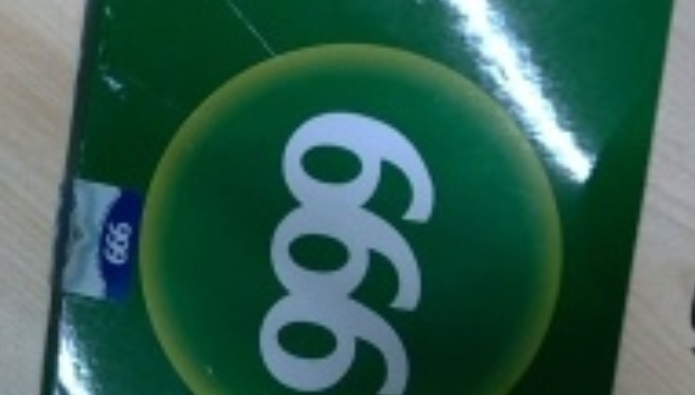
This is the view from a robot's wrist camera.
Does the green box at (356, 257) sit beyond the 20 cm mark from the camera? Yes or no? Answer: No
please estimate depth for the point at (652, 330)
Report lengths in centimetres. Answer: Around 18.7 cm
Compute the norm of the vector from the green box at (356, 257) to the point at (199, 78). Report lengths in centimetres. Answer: Around 3.0 cm
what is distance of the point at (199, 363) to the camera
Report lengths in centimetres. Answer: Around 10.2 cm
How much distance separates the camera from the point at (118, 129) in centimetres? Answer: Around 9.8 cm
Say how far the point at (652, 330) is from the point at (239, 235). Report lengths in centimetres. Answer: Around 12.2 cm
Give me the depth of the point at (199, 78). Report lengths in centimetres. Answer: Around 9.7 cm
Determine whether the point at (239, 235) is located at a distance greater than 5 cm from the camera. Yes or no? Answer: Yes
